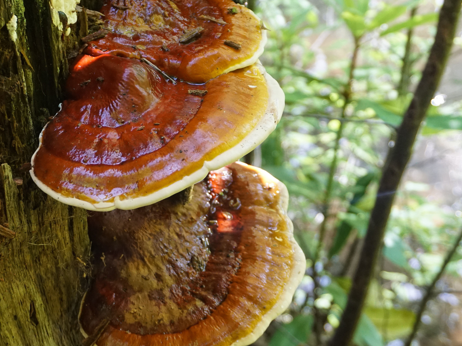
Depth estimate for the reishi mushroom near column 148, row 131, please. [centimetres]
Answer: 26.3
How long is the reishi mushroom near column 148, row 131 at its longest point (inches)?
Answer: 5.5
